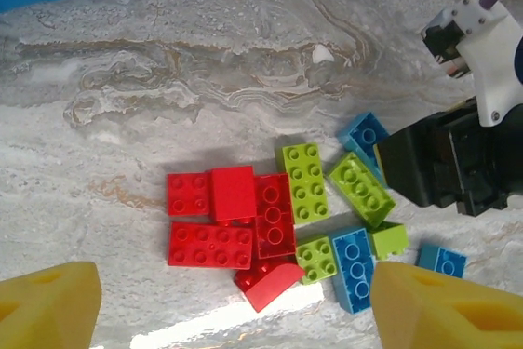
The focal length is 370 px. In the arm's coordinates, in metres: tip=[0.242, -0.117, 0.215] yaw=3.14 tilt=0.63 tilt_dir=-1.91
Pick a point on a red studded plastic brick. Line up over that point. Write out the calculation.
Red studded plastic brick: at (197, 246)
Spot straight below the gripper: (177, 225)
Offset right in the picture ≈ 0.015 m
Offset up in the picture ≈ -0.015 m
Picture right, in the arm's axes = (cos(yaw), sin(yaw)) = (cos(3.14), sin(3.14)) = (-1.000, 0.002)
Picture up, in the arm's axes = (-sin(yaw), cos(yaw)) = (-0.002, -1.000)
Move = offset right · picture right + offset up · picture up = 0.015 · (-1.000, 0.002) + (-0.015) · (-0.002, -1.000) = (-0.015, 0.015) m
Goal = tip + move = (0.242, -0.117) + (-0.015, 0.015) = (0.227, -0.102) m
Length of the move = √((-0.015)² + 0.015²) = 0.021 m
Lined up before the move (within 0.02 m)? 0.021 ≥ 0.02, so no
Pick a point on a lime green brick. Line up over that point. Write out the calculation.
Lime green brick: at (298, 160)
Spot straight below the gripper: (177, 225)
Offset right in the picture ≈ 0.097 m
Offset up in the picture ≈ 0.051 m
Picture right, in the arm's axes = (cos(yaw), sin(yaw)) = (cos(3.14), sin(3.14)) = (-1.000, 0.002)
Picture up, in the arm's axes = (-sin(yaw), cos(yaw)) = (-0.002, -1.000)
Move = offset right · picture right + offset up · picture up = 0.097 · (-1.000, 0.002) + 0.051 · (-0.002, -1.000) = (-0.097, -0.051) m
Goal = tip + move = (0.242, -0.117) + (-0.097, -0.051) = (0.145, -0.168) m
Length of the move = √((-0.097)² + (-0.051)²) = 0.110 m
Lined up before the move (within 0.02 m)? 0.110 ≥ 0.02, so no
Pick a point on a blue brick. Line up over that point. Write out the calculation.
Blue brick: at (352, 251)
Spot straight below the gripper: (177, 225)
Offset right in the picture ≈ 0.145 m
Offset up in the picture ≈ -0.024 m
Picture right, in the arm's axes = (cos(yaw), sin(yaw)) = (cos(3.14), sin(3.14)) = (-1.000, 0.002)
Picture up, in the arm's axes = (-sin(yaw), cos(yaw)) = (-0.002, -1.000)
Move = offset right · picture right + offset up · picture up = 0.145 · (-1.000, 0.002) + (-0.024) · (-0.002, -1.000) = (-0.145, 0.024) m
Goal = tip + move = (0.242, -0.117) + (-0.145, 0.024) = (0.097, -0.093) m
Length of the move = √((-0.145)² + 0.024²) = 0.147 m
Lined up before the move (within 0.02 m)? 0.147 ≥ 0.02, so no
